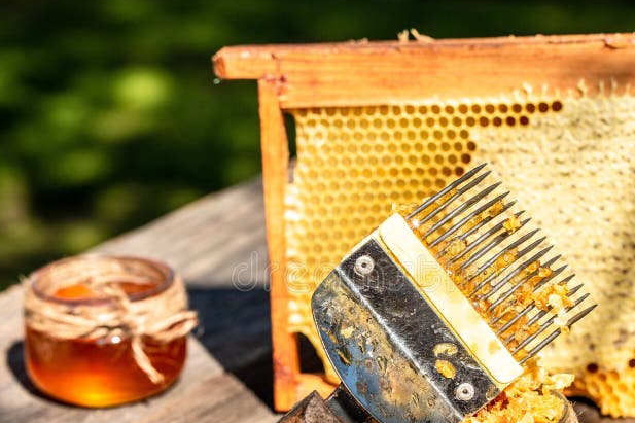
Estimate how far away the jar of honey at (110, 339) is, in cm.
81.7
